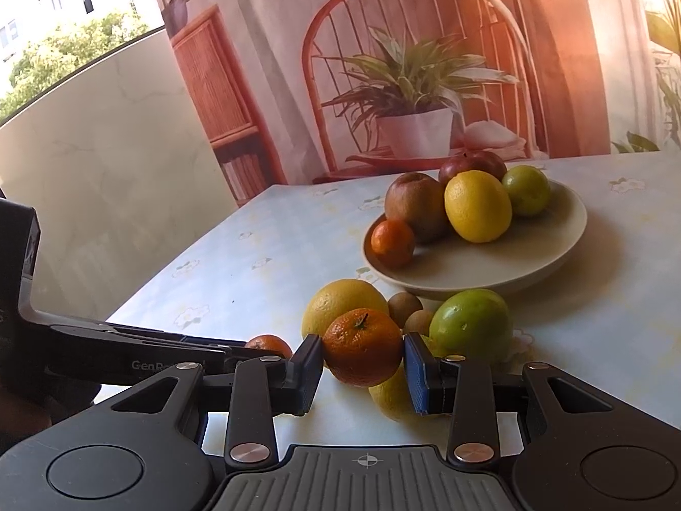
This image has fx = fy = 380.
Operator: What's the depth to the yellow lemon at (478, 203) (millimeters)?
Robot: 284 mm
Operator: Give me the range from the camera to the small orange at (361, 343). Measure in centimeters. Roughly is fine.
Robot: 14 cm
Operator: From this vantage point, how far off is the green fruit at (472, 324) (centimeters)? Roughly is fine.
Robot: 19 cm
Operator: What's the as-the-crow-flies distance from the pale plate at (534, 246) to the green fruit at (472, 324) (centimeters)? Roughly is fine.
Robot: 13 cm
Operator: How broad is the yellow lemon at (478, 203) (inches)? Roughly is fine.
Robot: 2 in
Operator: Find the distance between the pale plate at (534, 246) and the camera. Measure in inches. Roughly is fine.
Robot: 11 in
